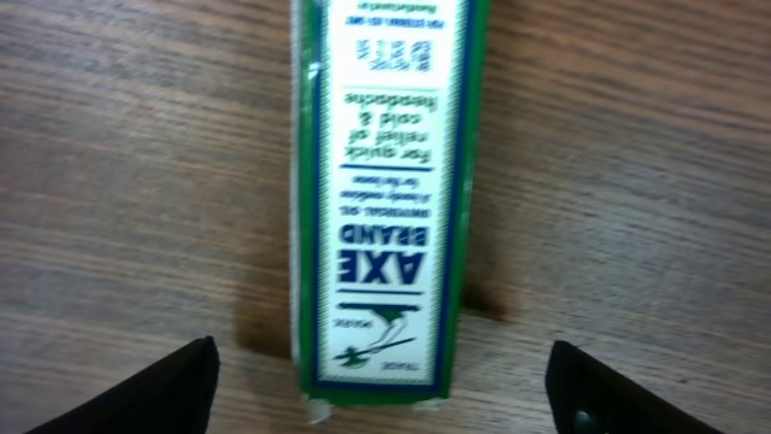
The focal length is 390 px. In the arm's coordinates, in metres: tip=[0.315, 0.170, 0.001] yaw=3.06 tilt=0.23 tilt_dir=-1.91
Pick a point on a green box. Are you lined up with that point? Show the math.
Green box: at (389, 54)
Spot straight below the gripper: (380, 359)
Error right in the image ≈ 0.001 m
Error up in the image ≈ 0.067 m
Image right, in the arm's axes = (cos(yaw), sin(yaw)) = (cos(3.06), sin(3.06)) = (-0.997, 0.082)
Image up, in the arm's axes = (-sin(yaw), cos(yaw)) = (-0.082, -0.997)
Move = error right * image right + error up * image up = 0.001 * (-0.997, 0.082) + 0.067 * (-0.082, -0.997) = (-0.006, -0.067) m
New position = tip + move = (0.315, 0.170) + (-0.006, -0.067) = (0.309, 0.103) m
Length of the move = sqrt((-0.006)^2 + (-0.067)^2) = 0.067 m
Lined up (within 0.02 m)? 0.067 >= 0.02, so no
